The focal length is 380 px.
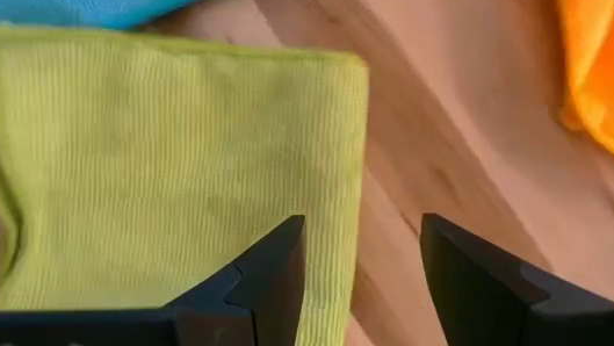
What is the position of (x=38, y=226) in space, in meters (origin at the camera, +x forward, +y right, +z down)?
(0.154, -0.106, 0.021)

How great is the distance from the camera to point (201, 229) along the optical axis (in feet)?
0.507

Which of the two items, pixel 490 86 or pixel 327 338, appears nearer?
pixel 327 338

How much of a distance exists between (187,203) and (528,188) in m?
0.151

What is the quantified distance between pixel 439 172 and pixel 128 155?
133 mm

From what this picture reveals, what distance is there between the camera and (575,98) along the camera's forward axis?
0.152 m

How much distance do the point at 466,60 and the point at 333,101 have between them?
73mm

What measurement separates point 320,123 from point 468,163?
74mm

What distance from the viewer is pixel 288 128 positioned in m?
0.148

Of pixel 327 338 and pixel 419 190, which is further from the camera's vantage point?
pixel 419 190

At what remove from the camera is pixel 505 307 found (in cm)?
6.3

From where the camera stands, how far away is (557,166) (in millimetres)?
167

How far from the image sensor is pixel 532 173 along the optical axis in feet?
0.550

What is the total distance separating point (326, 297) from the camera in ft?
0.477

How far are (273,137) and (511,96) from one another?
11.1cm

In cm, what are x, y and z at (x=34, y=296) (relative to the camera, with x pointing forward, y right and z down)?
(15.3, -10.7, 4.8)

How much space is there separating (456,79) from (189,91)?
117 millimetres

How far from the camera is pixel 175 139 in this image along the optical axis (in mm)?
154

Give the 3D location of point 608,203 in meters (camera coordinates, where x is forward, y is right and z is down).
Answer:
(0.166, 0.140, 0.014)

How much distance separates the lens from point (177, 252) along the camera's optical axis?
0.508 feet
